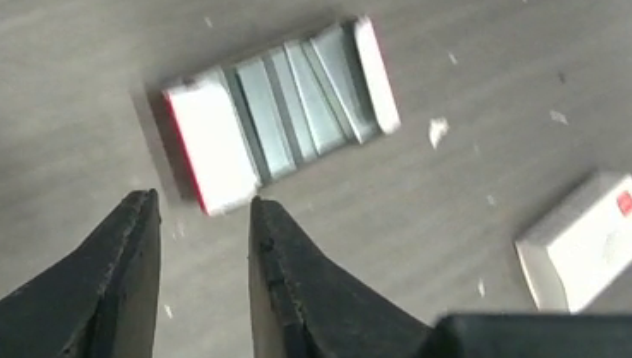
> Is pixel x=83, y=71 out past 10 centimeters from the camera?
yes
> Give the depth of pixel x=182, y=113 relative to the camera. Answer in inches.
7.8
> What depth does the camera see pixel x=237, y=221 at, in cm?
22.7
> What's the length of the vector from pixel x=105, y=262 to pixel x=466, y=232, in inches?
7.8
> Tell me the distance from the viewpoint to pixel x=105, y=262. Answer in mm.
103
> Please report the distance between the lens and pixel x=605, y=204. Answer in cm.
30.1
